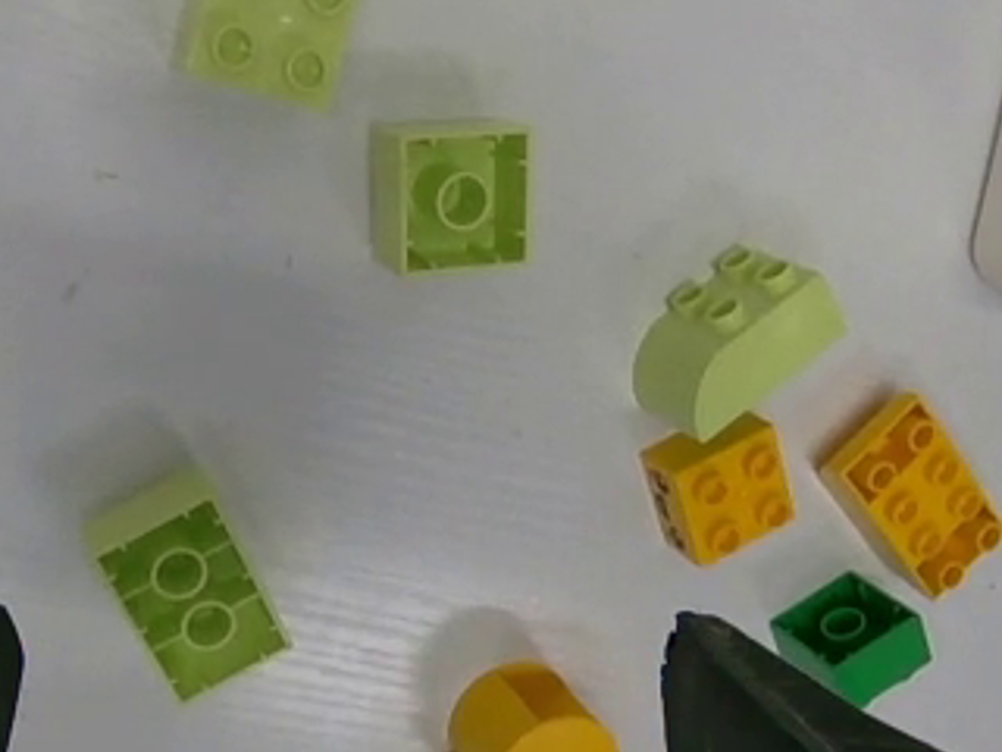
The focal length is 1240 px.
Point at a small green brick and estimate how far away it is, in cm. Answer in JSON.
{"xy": [853, 637], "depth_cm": 36.1}
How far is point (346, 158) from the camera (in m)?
0.285
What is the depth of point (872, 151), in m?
0.328
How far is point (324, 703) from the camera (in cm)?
33.7
